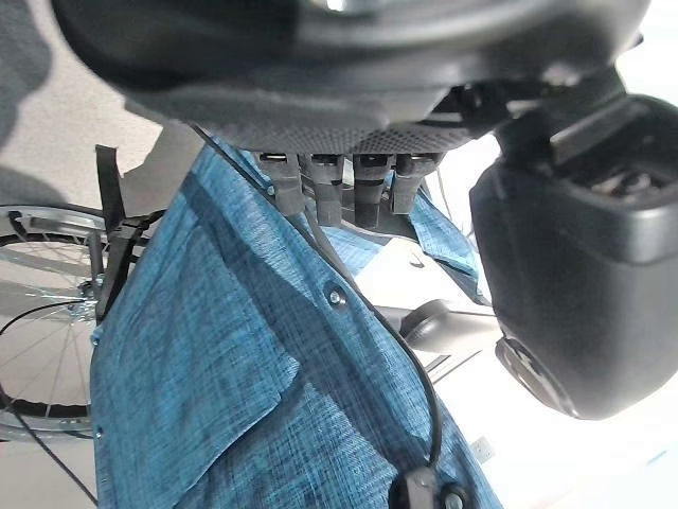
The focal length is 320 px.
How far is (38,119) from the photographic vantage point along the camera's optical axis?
1.667 ft

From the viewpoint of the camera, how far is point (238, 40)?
0.047 metres

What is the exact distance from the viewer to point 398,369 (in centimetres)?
19.1

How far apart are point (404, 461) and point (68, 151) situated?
2.337ft

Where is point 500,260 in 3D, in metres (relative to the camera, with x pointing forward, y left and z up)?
(0.081, -0.037, 0.002)

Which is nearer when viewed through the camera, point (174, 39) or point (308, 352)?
point (174, 39)

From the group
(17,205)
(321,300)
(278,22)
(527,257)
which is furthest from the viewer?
(17,205)

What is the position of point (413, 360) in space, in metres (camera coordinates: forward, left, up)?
(0.188, -0.036, -0.055)

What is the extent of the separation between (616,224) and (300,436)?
0.207m

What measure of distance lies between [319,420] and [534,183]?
189 millimetres

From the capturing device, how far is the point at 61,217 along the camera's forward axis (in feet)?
2.011

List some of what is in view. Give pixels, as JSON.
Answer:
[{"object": "blue cloth", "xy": [234, 403]}]

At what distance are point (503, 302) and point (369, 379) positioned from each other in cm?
12.8

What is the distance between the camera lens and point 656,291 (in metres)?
0.062

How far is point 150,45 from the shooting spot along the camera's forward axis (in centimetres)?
4.7

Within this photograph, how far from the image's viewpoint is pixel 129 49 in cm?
4.8

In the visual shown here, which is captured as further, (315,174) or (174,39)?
(315,174)

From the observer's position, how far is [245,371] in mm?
247
